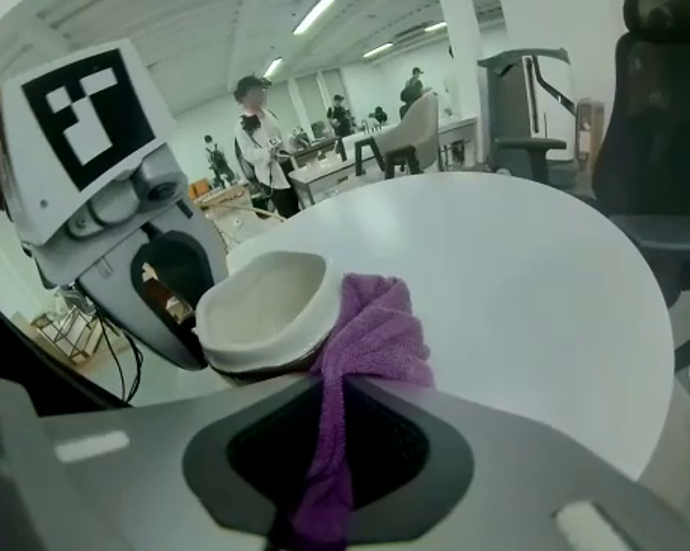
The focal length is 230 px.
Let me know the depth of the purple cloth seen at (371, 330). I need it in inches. 4 in
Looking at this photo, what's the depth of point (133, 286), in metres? 0.10 m
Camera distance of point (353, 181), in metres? 1.22 m
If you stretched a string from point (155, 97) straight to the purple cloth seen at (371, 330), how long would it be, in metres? 0.17 m
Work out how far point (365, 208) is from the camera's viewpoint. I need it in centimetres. 37 cm
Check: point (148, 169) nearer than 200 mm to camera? yes
